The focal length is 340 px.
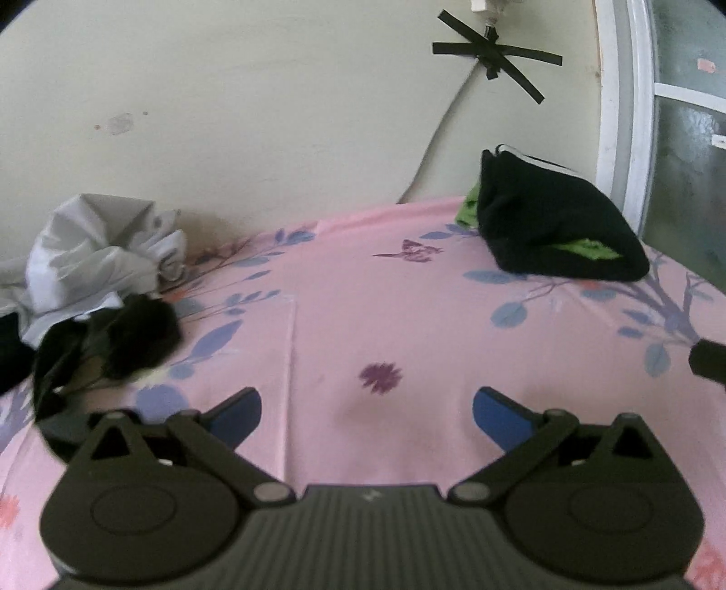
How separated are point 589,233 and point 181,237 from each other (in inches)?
17.74

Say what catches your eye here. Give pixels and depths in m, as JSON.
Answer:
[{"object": "pink floral sheet", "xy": [408, 318], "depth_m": 0.256}]

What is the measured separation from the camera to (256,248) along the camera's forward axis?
420 millimetres

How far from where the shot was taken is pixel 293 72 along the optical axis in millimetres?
329

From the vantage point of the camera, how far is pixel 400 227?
440 mm

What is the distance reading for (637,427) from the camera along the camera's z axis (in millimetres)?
68

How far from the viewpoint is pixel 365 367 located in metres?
0.214

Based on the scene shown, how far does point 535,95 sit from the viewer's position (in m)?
0.399

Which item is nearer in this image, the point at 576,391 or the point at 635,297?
the point at 576,391

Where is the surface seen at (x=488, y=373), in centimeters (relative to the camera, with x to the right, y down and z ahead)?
(7.3, 3.9, 19.8)

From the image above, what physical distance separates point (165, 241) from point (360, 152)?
0.878ft

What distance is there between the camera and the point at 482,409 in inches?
5.09

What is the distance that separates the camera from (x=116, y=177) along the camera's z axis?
328 mm

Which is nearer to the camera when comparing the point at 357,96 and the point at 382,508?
the point at 382,508

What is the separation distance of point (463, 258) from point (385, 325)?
14.4 cm

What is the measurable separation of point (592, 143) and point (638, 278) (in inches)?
13.80

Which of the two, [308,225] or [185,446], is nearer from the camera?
[185,446]

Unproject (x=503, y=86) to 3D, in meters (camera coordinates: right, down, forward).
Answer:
(0.194, -0.330, 0.386)
